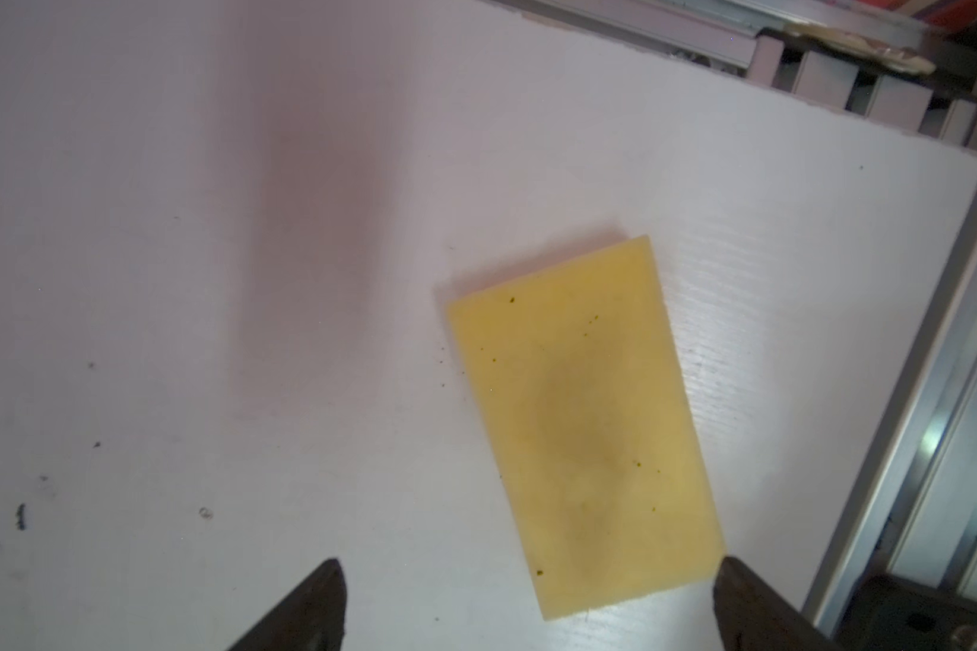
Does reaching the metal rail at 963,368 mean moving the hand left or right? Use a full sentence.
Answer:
To line up with the metal rail at 963,368, the gripper must shift right.
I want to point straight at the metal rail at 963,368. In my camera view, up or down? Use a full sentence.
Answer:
In the camera picture, the jaws need to travel toward the metal rail at 963,368 by going up.
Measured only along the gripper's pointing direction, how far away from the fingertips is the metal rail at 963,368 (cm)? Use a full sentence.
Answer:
Only counting the approach direction, the metal rail at 963,368 is forward of the fingertip plane by 6.5 centimetres.
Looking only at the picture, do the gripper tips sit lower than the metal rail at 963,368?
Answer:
Yes.
